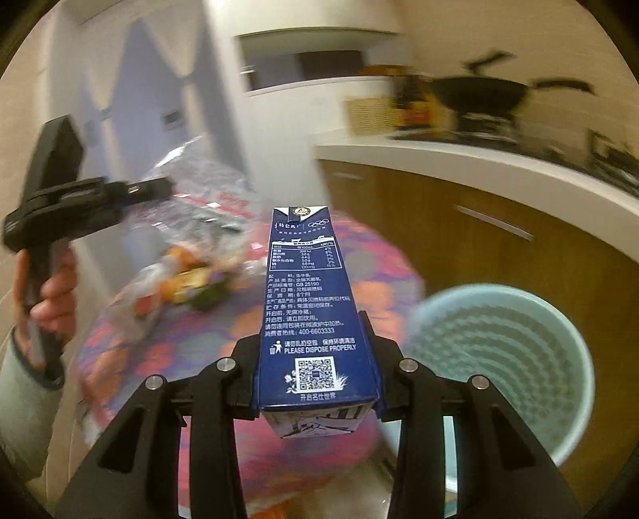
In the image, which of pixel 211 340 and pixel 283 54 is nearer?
pixel 211 340

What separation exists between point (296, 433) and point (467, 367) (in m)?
0.39

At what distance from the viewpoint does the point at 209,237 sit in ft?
0.64

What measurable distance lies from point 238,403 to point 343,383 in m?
0.03

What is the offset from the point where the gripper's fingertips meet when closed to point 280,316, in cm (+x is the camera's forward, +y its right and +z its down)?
(-4.0, -1.5, -1.5)

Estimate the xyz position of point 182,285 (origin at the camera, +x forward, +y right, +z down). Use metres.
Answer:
(0.340, -0.212, 0.041)

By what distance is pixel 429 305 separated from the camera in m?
0.29

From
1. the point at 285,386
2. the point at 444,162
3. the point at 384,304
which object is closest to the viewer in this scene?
the point at 285,386

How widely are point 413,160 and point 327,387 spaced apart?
0.45 meters

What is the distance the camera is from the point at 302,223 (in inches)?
5.71

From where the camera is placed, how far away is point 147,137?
1609 mm

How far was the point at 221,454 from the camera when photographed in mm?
41

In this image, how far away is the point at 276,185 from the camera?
0.85 m

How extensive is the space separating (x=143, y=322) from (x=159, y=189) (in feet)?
0.68

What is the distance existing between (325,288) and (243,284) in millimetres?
254

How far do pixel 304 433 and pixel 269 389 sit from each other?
0.148ft

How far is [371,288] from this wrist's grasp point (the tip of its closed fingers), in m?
0.14

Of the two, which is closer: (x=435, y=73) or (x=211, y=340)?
(x=211, y=340)

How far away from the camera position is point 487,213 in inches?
12.51

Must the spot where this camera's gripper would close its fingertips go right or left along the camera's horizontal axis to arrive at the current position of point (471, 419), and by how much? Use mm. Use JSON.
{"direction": "right", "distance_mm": 45}

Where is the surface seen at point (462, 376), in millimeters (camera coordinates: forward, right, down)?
(356, 262, 213)

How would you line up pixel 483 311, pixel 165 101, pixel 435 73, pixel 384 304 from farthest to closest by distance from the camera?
pixel 165 101 > pixel 435 73 > pixel 483 311 > pixel 384 304

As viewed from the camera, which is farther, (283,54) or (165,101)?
(165,101)

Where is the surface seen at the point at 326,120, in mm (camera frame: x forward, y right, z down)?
(814, 31, -519)

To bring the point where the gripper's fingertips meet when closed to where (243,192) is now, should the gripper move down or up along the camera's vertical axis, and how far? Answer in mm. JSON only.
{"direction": "up", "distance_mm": 104}

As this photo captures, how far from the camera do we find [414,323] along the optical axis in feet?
0.79

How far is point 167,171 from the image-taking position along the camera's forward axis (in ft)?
0.63
